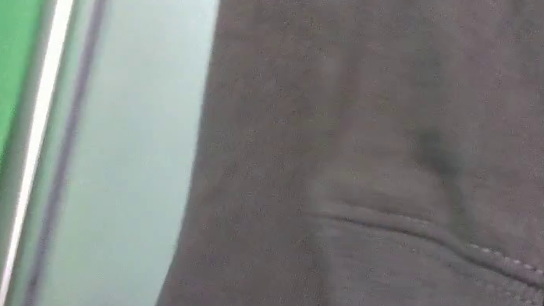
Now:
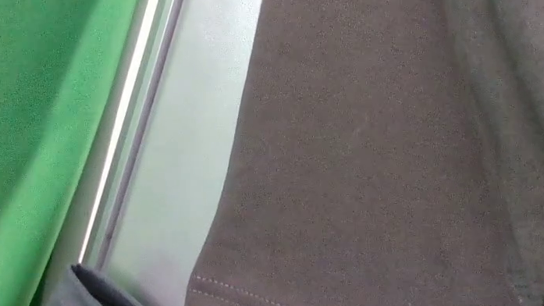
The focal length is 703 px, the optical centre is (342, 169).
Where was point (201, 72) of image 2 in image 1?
[150, 42]
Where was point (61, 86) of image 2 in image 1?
out of view
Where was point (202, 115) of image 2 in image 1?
[154, 106]
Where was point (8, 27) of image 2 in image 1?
out of view
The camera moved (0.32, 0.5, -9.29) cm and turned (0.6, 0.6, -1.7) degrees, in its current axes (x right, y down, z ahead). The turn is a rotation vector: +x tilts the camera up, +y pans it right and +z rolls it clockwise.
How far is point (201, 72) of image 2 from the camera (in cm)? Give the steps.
Match in image 1: (150, 42)
Lens distortion: small
Without the rotation = (150, 42) rotated by (-0.6, -0.6, 1.7) degrees = (146, 43)
Disparity in x = 146 - 201 = -55 px
Pixels from centre = 146 - 342 = -196 px
Depth = (focal length × move right - pixels from centre × move ahead) / disparity = (703 × 0.32 - (-196) × (-9.29)) / (-55) = (224.96 - 1820.84) / (-55) = -1595.88 / (-55) = 29.0 cm
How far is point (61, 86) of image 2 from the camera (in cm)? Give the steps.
Match in image 1: out of view, so can't triangulate
Depth ≈ 29.0 cm
